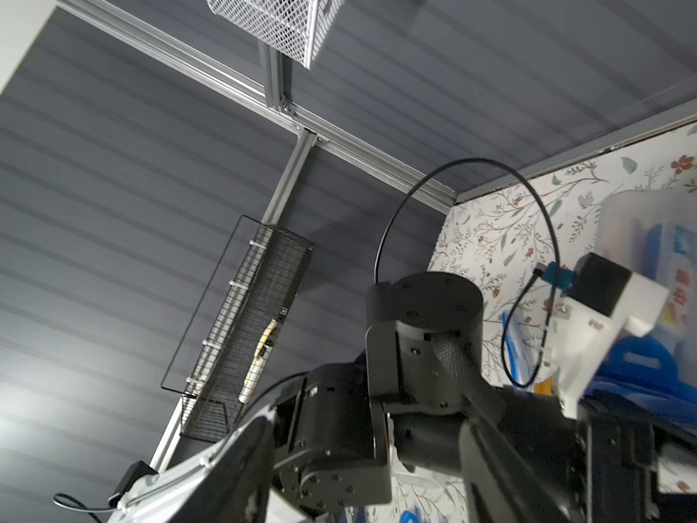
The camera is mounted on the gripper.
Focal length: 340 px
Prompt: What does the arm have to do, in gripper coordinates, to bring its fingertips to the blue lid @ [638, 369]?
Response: right by 17.1 centimetres / down by 8.0 centimetres / forward by 10.1 centimetres

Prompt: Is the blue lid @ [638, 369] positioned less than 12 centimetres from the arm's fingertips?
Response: no

